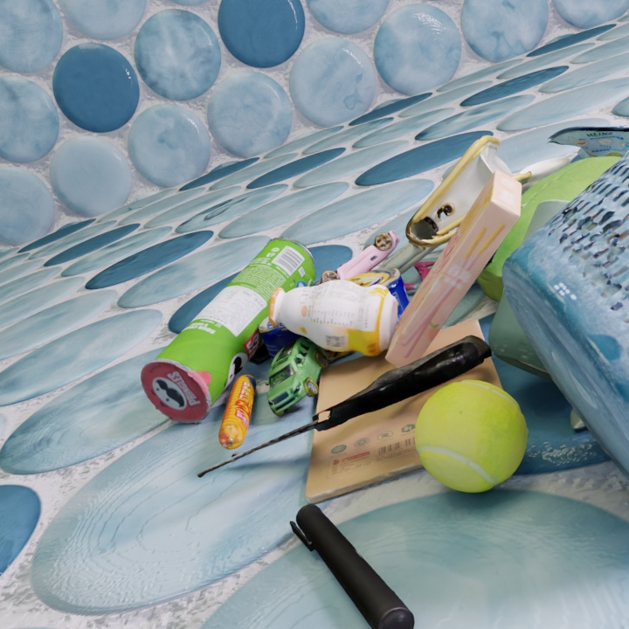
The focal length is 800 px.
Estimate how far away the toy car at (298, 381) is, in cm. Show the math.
Opposite edges: (304, 338), (277, 416)
Physical span across the view ≈ 7.1 cm
Span in the image = sqrt((304 - 277)^2 + (416 - 338)^2) = 83 px
Depth = focal length * physical span / span in the image = 800 * 7.1 / 83 = 68.4 cm
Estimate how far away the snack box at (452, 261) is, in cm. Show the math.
Opposite edges: (517, 180), (393, 366)
Physical span across the view ≈ 17.8 cm
Span in the image = sqrt((517 - 393)^2 + (366 - 180)^2) = 224 px
Depth = focal length * physical span / span in the image = 800 * 17.8 / 224 = 63.6 cm
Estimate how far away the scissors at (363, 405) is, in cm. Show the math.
Opposite edges: (198, 473), (487, 345)
Physical span across the view ≈ 21.7 cm
Span in the image = sqrt((487 - 198)^2 + (473 - 345)^2) = 316 px
Depth = focal length * physical span / span in the image = 800 * 21.7 / 316 = 54.9 cm
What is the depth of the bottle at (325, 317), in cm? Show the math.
Opposite edges: (268, 305), (398, 321)
Physical span across the view ≈ 11.3 cm
Span in the image = sqrt((398 - 268)^2 + (321 - 305)^2) = 131 px
Depth = focal length * physical span / span in the image = 800 * 11.3 / 131 = 69.0 cm
